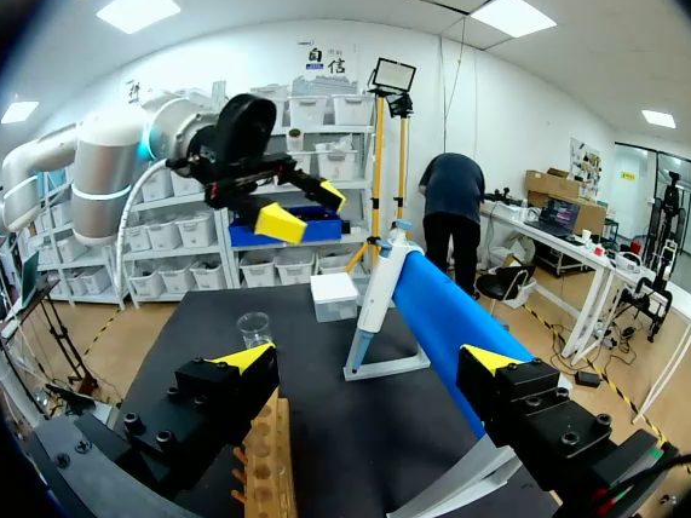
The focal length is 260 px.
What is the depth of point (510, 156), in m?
2.58
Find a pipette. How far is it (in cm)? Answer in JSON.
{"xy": [375, 301], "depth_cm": 30.3}
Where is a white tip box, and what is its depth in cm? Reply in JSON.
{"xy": [333, 297], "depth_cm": 58.7}
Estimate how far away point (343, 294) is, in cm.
59.6
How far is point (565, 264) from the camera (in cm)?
245.4
